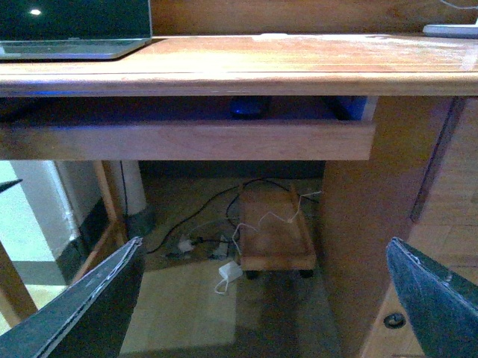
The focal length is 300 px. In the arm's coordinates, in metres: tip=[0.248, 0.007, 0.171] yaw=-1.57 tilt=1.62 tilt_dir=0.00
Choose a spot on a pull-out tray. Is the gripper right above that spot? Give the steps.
Pull-out tray: pixel (187, 139)
Spot straight below the gripper: (262, 259)
Gap right in the picture ≈ -0.077 m
Gap up in the picture ≈ 0.283 m
Picture right, in the arm's axes = (cos(yaw), sin(yaw)) = (cos(-1.57), sin(-1.57)) = (0.001, -1.000)
Picture up, in the arm's axes = (-sin(yaw), cos(yaw)) = (1.000, 0.001)
Move = gap right · picture right + gap up · picture up = -0.077 · (0.001, -1.000) + 0.283 · (1.000, 0.001) = (0.283, 0.077) m
Target = tip + move = (0.248, 0.007) + (0.283, 0.077) = (0.531, 0.084) m
Distance to move = √(0.283² + 0.077²) = 0.293 m
Lined up (within 0.02 m)? 0.293 ≥ 0.02, so no
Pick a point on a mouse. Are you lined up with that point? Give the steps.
Mouse: pixel (249, 106)
Spot straight below the gripper: (262, 259)
Gap right in the picture ≈ 0.004 m
Gap up in the picture ≈ 0.302 m
Picture right, in the arm's axes = (cos(yaw), sin(yaw)) = (cos(-1.57), sin(-1.57)) = (0.001, -1.000)
Picture up, in the arm's axes = (-sin(yaw), cos(yaw)) = (1.000, 0.001)
Move = gap right · picture right + gap up · picture up = 0.004 · (0.001, -1.000) + 0.302 · (1.000, 0.001) = (0.302, -0.004) m
Target = tip + move = (0.248, 0.007) + (0.302, -0.004) = (0.550, 0.003) m
Distance to move = √(0.302² + (-0.004)²) = 0.302 m
Lined up (within 0.02 m)? 0.302 ≥ 0.02, so no
